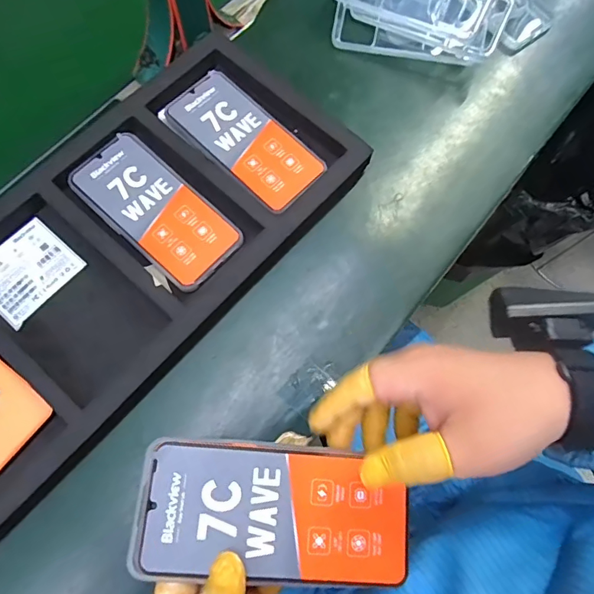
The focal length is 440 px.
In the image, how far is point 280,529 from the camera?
0.876 feet

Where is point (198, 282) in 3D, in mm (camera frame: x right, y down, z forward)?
(-91, -13, 403)

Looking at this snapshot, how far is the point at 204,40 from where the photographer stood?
18.15 inches

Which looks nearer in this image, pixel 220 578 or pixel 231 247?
pixel 220 578

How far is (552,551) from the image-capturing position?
0.872ft

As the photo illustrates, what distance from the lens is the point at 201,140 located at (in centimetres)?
43.8

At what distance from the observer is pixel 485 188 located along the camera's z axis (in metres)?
0.464

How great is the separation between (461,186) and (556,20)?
277 millimetres

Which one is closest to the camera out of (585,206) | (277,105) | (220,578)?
(220,578)

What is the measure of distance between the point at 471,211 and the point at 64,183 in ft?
1.328

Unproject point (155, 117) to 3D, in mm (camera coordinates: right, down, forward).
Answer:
(-141, -179, 438)

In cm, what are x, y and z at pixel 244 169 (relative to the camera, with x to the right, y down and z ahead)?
(-5.2, -12.5, 43.2)

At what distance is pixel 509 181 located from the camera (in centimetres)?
46.9

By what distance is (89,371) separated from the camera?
14.84 inches

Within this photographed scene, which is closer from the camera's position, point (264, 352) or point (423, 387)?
point (423, 387)

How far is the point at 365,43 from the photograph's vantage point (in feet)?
1.659

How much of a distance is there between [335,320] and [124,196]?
232 millimetres

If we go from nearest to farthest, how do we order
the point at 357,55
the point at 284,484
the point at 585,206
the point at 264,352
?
the point at 284,484 < the point at 264,352 < the point at 357,55 < the point at 585,206

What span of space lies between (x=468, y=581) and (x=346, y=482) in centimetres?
8.8

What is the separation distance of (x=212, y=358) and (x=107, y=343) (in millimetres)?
93

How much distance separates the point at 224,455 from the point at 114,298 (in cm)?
19.8

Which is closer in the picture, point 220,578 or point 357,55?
point 220,578

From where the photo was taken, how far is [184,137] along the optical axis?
1.435 ft
